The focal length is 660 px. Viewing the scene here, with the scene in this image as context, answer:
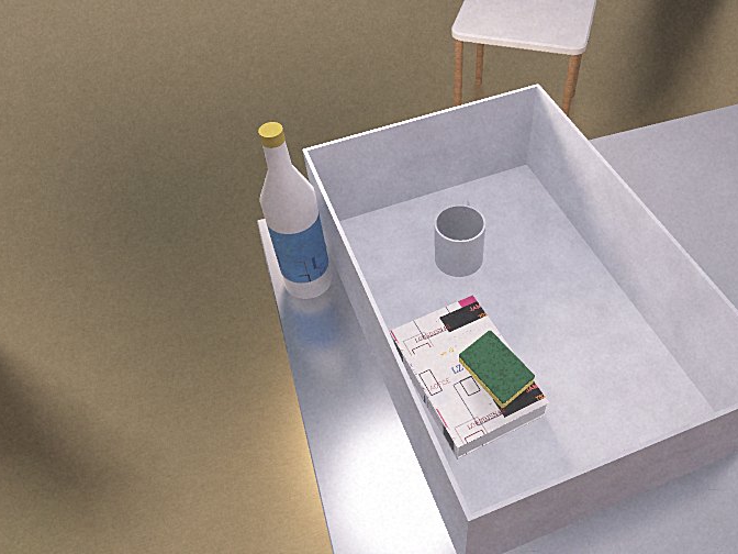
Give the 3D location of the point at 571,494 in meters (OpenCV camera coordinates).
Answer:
(0.217, 0.233, 0.699)

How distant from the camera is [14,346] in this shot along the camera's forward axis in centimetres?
207.5

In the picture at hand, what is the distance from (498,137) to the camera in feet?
3.673

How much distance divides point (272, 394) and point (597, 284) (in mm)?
1127

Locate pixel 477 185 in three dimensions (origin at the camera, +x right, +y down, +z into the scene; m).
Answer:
(0.193, -0.163, 1.169)

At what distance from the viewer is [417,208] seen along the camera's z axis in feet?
3.757

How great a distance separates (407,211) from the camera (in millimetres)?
1142

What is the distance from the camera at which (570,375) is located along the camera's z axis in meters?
0.916

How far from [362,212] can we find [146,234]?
1.403 metres

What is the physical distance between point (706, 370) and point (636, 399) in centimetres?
9.8

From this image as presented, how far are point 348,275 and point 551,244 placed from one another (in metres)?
0.353

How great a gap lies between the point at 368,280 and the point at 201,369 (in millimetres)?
1064

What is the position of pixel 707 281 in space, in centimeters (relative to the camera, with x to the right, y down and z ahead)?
(41.7, 0.6, 79.3)

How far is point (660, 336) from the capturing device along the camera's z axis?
0.935m

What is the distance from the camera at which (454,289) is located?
1028 mm

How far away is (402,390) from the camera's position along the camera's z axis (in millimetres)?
793

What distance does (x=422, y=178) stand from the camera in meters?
1.131

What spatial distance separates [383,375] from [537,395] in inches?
8.29

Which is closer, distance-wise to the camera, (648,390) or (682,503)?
(682,503)
